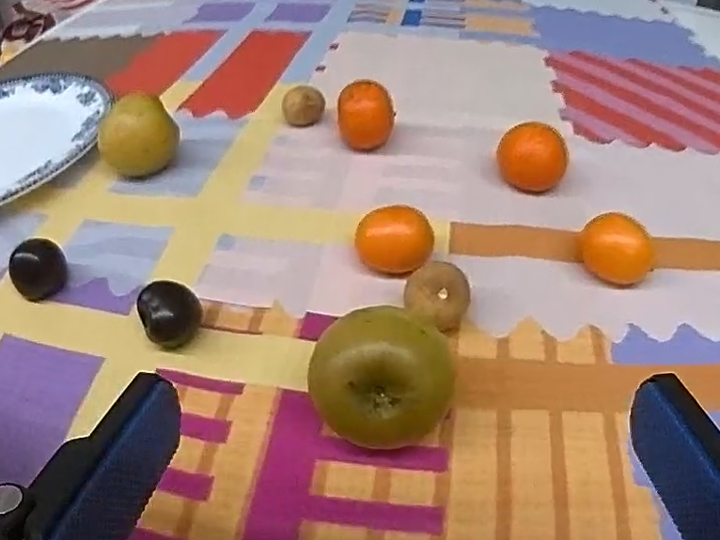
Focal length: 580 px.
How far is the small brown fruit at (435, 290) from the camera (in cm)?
22.5
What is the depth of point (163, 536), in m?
0.156
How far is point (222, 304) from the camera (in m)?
0.242
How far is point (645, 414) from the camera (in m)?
0.103
